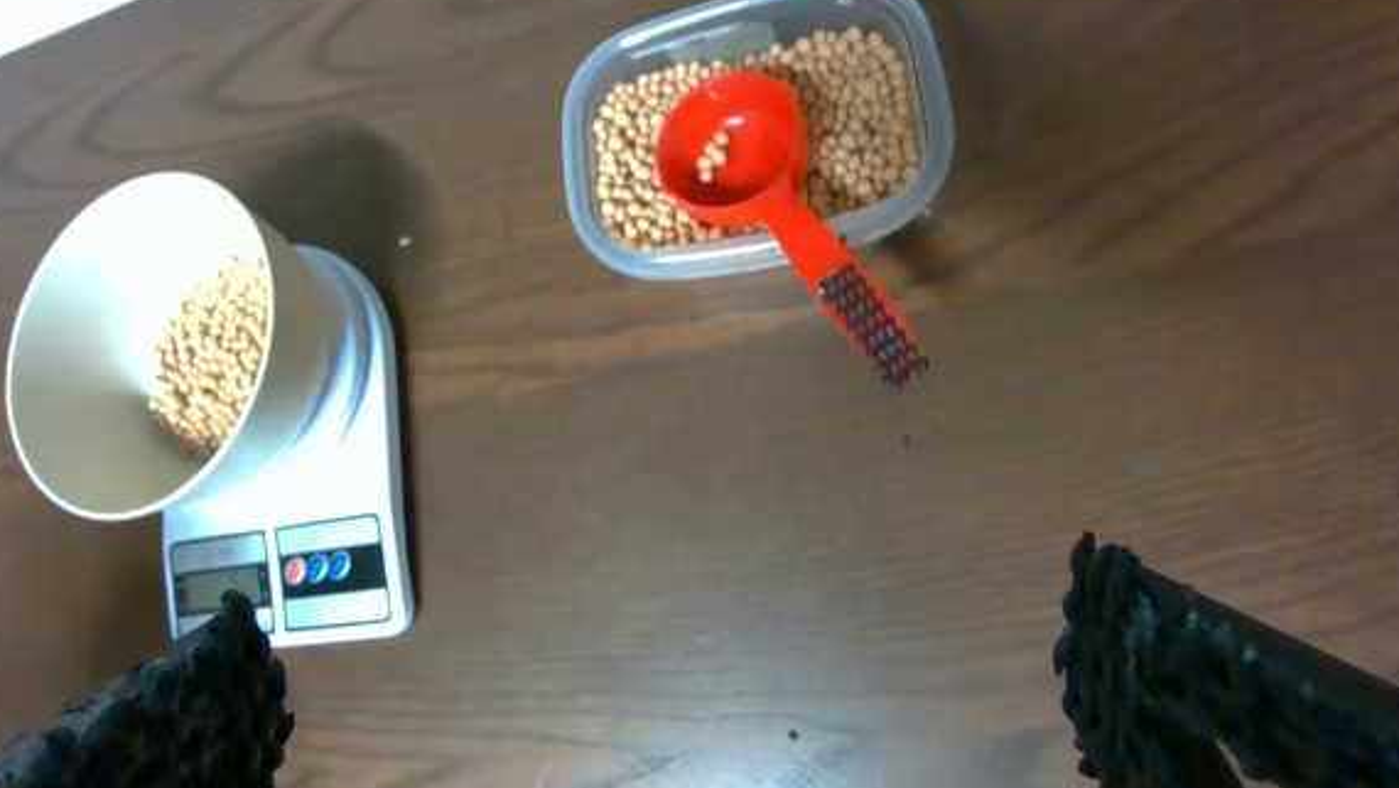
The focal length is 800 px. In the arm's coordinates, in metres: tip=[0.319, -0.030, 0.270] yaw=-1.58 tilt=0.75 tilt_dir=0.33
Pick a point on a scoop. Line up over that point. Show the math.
Scoop: pixel (739, 106)
Where the gripper would land: (829, 600)
Offset right in the image ≈ -0.021 m
Offset up in the image ≈ 0.208 m
Image right, in the arm's axes = (cos(yaw), sin(yaw)) = (cos(-1.58), sin(-1.58)) = (-0.009, -1.000)
Image up, in the arm's axes = (-sin(yaw), cos(yaw)) = (1.000, -0.009)
Move = offset right × image right + offset up × image up = -0.021 × (-0.009, -1.000) + 0.208 × (1.000, -0.009) = (0.208, 0.019) m
New position = tip + move = (0.319, -0.030) + (0.208, 0.019) = (0.527, -0.011) m
Distance to move = √(0.208² + 0.019²) = 0.209 m
Lined up already (within 0.02 m)? 0.209 ≥ 0.02, so no
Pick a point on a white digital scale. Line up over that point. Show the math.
White digital scale: pixel (293, 538)
Where the gripper would land: (829, 600)
Offset right in the image ≈ -0.275 m
Offset up in the image ≈ 0.027 m
Image right, in the arm's axes = (cos(yaw), sin(yaw)) = (cos(-1.58), sin(-1.58)) = (-0.009, -1.000)
Image up, in the arm's axes = (-sin(yaw), cos(yaw)) = (1.000, -0.009)
Move = offset right × image right + offset up × image up = -0.275 × (-0.009, -1.000) + 0.027 × (1.000, -0.009) = (0.029, 0.275) m
New position = tip + move = (0.319, -0.030) + (0.029, 0.275) = (0.348, 0.245) m
Distance to move = √(0.029² + 0.275²) = 0.277 m
Lined up already (within 0.02 m)? 0.277 ≥ 0.02, so no
